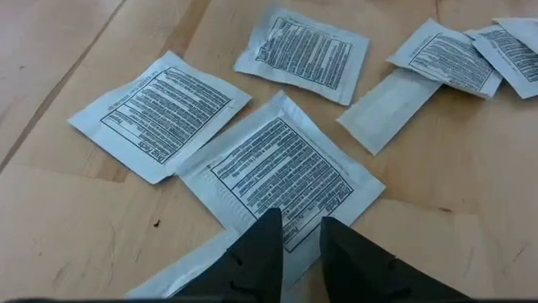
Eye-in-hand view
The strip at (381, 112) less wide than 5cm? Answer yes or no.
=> Yes.
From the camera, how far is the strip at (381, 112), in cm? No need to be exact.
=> It's about 14cm away.
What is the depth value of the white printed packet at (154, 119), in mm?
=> I'd estimate 130mm.
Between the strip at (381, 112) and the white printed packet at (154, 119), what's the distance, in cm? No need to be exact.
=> About 10cm, straight-line.
